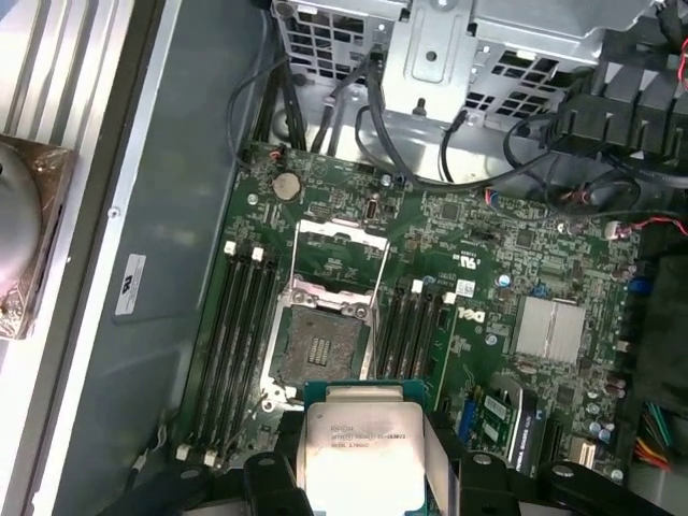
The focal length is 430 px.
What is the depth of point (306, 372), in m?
0.309
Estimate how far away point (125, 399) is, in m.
0.232
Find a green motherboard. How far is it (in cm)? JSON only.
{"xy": [349, 274], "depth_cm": 31.6}
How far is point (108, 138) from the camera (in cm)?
17.1
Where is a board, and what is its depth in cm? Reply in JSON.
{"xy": [453, 244], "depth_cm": 31.6}
